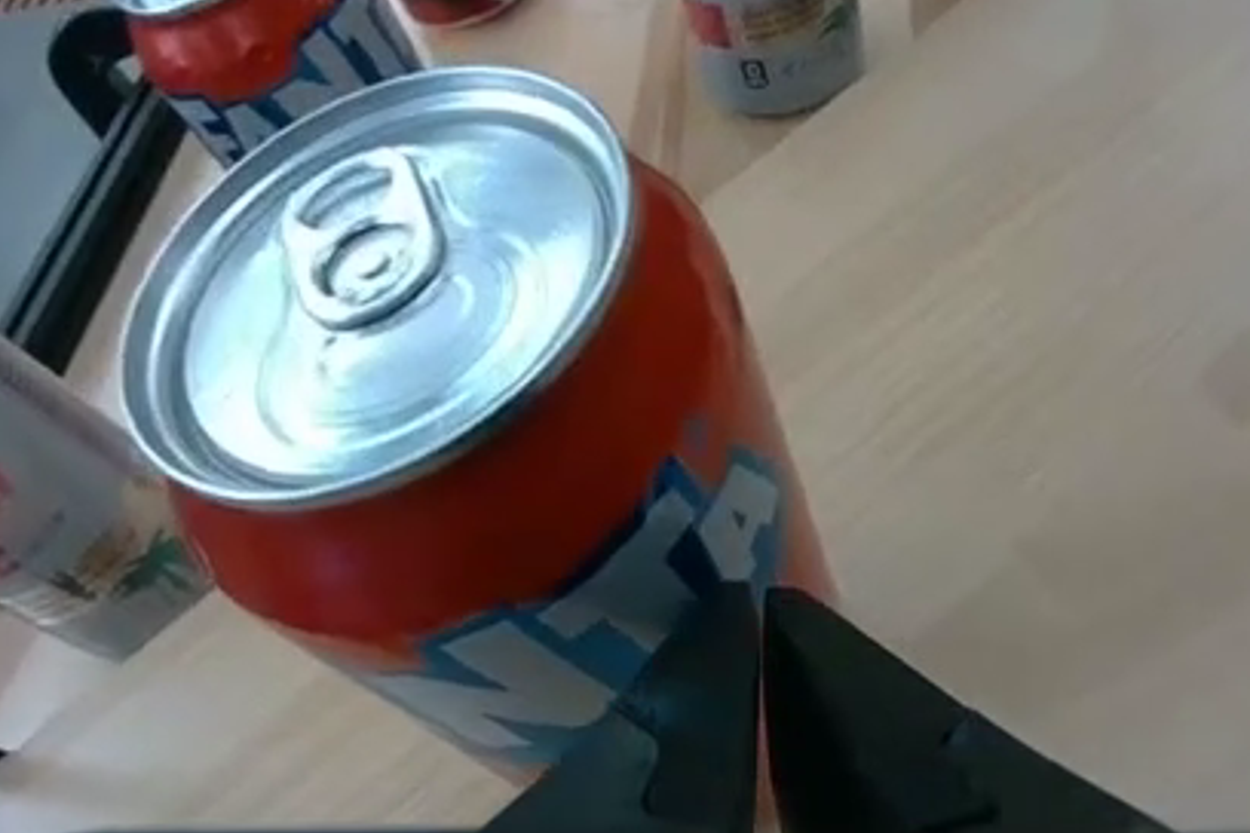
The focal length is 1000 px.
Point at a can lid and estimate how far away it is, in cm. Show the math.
Location: (384, 280)
Edge pixels: (155, 459), (600, 113)
Size in the image = sqrt((600 - 155)^2 + (459 - 113)^2) = 564 px
True size ≈ 5.5 cm
Distance = focal length * true size / size in the image = 1000 * 5.5 / 564 = 9.8 cm
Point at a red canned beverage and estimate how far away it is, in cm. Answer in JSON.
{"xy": [268, 32], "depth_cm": 24.5}
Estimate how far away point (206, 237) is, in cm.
10.7
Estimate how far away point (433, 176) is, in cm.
10.4
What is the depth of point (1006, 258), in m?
0.227
